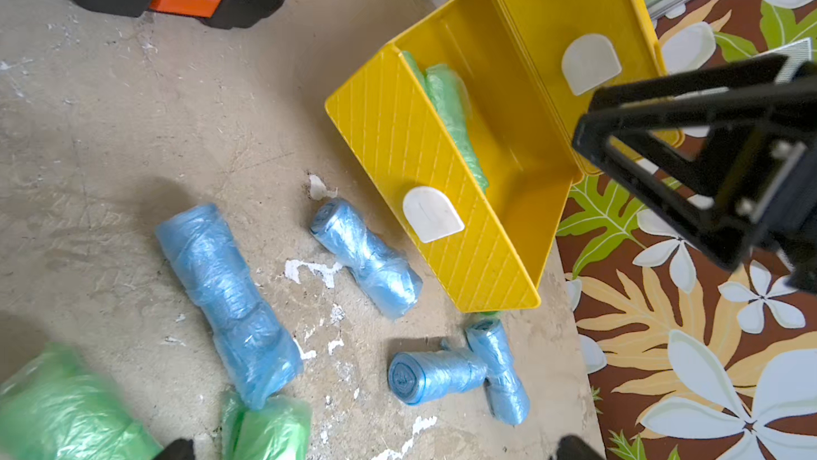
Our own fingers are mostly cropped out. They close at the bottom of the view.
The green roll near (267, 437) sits 5.2 in from the gripper's fingertips.
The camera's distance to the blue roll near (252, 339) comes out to 8.2 in.
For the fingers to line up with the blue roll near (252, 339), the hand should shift 2.8 in left.
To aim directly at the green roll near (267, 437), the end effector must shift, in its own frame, down.
